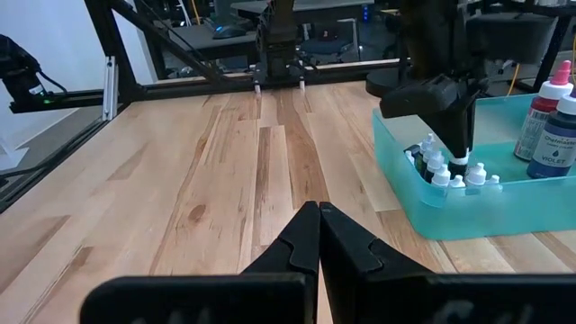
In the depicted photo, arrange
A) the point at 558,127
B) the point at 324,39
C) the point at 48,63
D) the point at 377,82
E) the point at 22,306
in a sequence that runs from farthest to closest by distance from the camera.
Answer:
the point at 324,39 → the point at 48,63 → the point at 377,82 → the point at 558,127 → the point at 22,306

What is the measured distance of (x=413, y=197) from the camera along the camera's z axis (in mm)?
277

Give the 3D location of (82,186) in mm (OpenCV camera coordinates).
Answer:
(-293, 33, 404)

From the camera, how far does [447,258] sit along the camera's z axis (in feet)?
0.833

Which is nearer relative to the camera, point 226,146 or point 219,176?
point 219,176

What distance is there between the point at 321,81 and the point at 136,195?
51.2 centimetres

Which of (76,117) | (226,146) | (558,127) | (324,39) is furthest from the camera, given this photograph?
(324,39)

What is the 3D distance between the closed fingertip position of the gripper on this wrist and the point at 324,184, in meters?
0.257

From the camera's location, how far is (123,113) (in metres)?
0.656

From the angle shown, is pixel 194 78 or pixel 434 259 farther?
pixel 194 78

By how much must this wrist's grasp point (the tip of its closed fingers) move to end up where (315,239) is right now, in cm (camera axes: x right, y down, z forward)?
(-0.5, 0.1, -3.5)

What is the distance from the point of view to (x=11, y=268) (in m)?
0.284

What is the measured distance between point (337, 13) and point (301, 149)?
0.900 meters

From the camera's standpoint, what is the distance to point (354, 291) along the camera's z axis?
64mm

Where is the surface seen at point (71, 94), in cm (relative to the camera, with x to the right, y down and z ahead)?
(-55.7, -17.2, 73.1)

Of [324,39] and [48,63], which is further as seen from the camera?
[324,39]

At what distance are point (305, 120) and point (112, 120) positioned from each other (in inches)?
16.50

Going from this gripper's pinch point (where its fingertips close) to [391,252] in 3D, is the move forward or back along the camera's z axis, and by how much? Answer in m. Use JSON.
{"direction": "back", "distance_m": 0.042}

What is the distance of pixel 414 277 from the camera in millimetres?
40

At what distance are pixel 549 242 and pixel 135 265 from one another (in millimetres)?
379

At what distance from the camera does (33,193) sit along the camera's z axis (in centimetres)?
39.8

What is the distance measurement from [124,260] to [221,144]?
0.241m

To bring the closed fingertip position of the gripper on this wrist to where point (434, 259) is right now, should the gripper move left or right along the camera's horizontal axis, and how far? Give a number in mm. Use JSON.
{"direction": "right", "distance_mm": 113}

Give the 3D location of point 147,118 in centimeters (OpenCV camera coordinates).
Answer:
(-30.9, -9.5, 62.0)

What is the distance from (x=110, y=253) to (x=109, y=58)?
53.1 centimetres

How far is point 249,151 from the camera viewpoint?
45.3 cm

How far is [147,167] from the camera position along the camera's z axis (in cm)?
43.6
